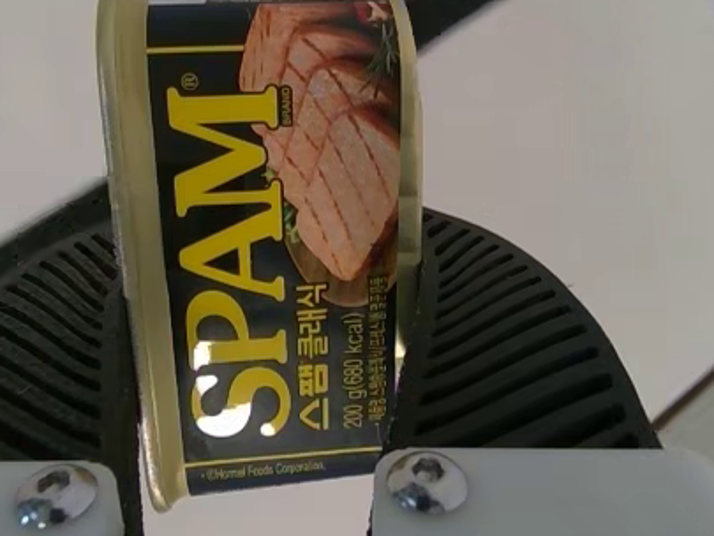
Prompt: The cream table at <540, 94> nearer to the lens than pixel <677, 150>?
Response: yes

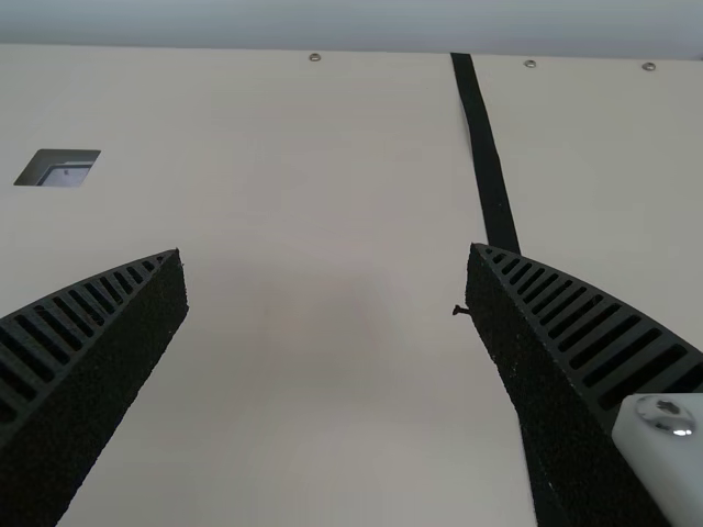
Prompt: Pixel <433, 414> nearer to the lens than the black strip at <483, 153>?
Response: yes

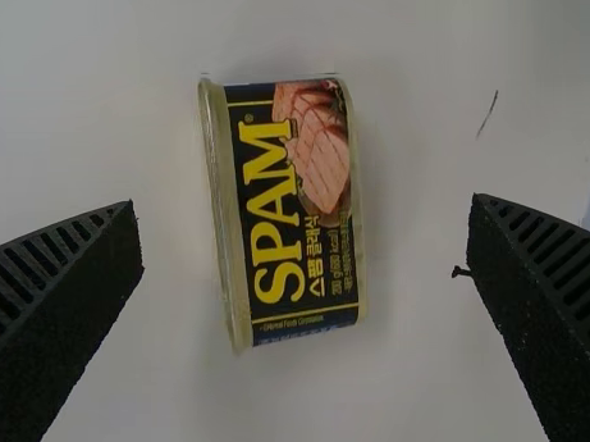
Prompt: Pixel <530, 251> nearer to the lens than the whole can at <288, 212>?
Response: yes

